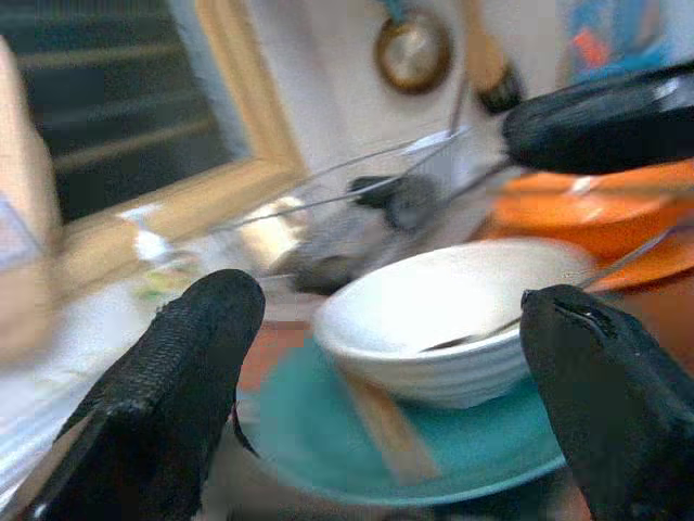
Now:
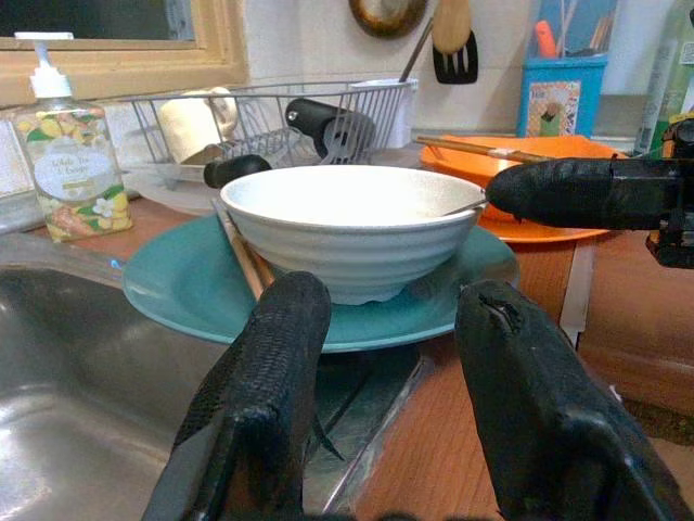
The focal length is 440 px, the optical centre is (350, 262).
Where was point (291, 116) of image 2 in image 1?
[354, 198]
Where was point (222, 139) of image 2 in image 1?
[299, 242]
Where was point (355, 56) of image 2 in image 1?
[397, 119]
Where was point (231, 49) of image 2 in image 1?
[285, 151]
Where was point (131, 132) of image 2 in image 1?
[219, 257]
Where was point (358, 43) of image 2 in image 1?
[397, 105]
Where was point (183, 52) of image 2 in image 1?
[245, 169]
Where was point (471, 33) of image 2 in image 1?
[506, 64]
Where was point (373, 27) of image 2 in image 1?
[408, 87]
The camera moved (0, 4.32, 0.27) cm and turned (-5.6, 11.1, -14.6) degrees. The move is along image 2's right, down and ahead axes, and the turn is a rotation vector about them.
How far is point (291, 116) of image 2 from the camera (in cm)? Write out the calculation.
Same point in image 1: (354, 198)
Lens distortion: small
Corrected for the turn = (354, 198) rotated by (5.6, -11.1, 14.6) degrees = (290, 145)
Parallax in y = 145 - 116 = 29 px
Pixels from centre = 145 - 262 = -117 px
Depth = (focal length × move down - pixels from centre × move ahead) / parallax = (440 × 4.32 - (-117) × 0.27) / 29 = (1900.8 - (-31.59)) / 29 = 1932.39 / 29 = 66.6 cm
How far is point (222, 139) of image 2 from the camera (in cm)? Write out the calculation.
Same point in image 1: (299, 242)
Lens distortion: small
Corrected for the turn = (299, 242) rotated by (5.6, -11.1, 14.6) degrees = (222, 173)
Parallax in y = 173 - 139 = 34 px
Pixels from centre = 173 - 262 = -89 px
Depth = (focal length × move down - pixels from centre × move ahead) / parallax = (440 × 4.32 - (-89) × 0.27) / 34 = (1900.8 - (-24.03)) / 34 = 1924.83 / 34 = 56.6 cm
